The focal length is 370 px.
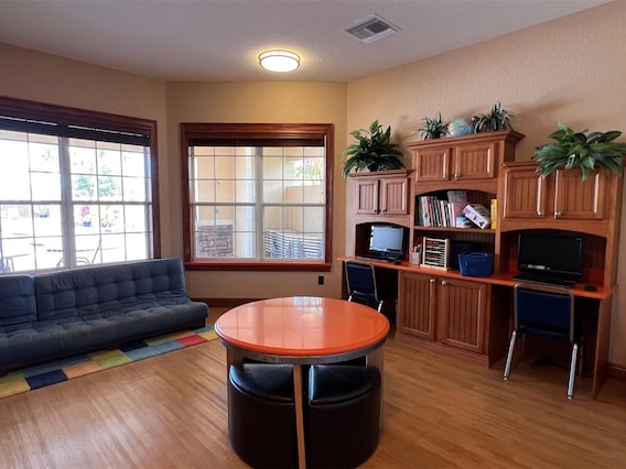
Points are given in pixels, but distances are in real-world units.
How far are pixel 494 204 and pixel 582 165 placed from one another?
2.47 feet

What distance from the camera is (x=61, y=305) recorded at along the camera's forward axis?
3.59m

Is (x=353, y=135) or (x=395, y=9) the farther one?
(x=353, y=135)

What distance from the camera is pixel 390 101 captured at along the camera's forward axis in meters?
4.23

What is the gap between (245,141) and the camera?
474 cm

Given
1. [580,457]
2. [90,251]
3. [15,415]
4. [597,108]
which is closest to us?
[580,457]

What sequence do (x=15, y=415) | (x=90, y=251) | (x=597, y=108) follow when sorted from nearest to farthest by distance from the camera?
(x=15, y=415) → (x=597, y=108) → (x=90, y=251)

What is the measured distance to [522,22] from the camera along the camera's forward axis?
123 inches

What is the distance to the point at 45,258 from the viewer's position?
13.0 ft

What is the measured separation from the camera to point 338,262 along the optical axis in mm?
4776

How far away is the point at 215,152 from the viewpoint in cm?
484

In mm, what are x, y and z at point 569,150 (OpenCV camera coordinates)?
(1799, -592, 2612)

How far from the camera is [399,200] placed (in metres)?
3.84

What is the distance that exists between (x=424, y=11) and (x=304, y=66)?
1.51m

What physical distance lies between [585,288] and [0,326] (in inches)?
186

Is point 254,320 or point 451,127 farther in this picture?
point 451,127

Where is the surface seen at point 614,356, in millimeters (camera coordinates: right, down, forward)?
(2381, 962, 2938)

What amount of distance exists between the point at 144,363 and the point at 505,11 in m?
4.15

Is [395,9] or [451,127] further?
[451,127]

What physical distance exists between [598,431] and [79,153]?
515cm

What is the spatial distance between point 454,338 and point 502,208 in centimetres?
120

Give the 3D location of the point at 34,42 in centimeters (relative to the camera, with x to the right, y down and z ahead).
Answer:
(-264, -183, 355)

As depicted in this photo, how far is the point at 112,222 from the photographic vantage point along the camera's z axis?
4410 mm
